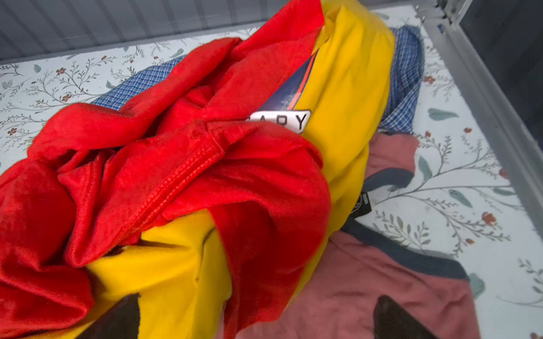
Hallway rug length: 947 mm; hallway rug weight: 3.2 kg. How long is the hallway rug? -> The hallway rug is 947 mm long.
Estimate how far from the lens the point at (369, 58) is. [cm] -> 18.9
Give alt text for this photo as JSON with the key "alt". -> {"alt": "A pile of red, yellow and other coloured clothes on a white sheet with a leafy floral print"}
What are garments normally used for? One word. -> Wearing
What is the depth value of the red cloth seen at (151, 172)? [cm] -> 16.1
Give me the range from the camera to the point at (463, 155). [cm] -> 26.5
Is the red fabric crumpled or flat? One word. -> Crumpled
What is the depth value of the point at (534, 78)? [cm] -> 31.3
